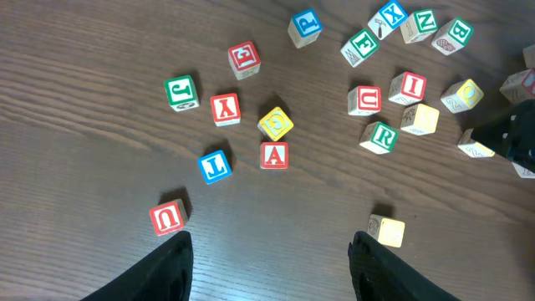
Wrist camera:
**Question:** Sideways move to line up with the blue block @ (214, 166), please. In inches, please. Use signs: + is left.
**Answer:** +2.4

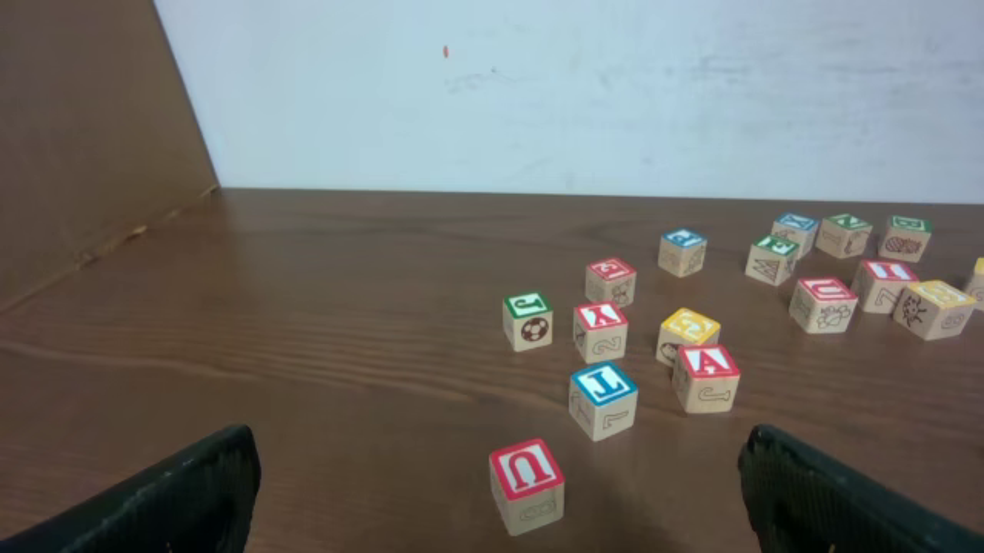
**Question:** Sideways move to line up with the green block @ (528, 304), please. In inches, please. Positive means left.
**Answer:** -0.9

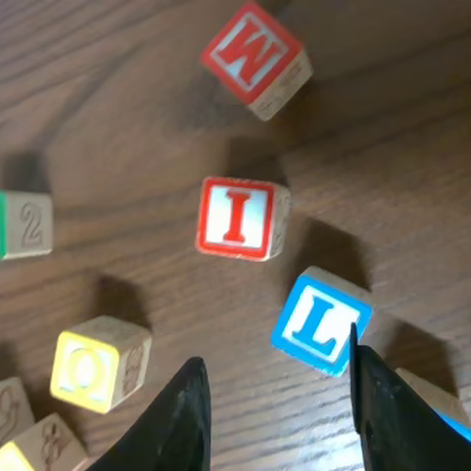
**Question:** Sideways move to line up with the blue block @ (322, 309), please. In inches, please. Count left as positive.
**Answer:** -0.8

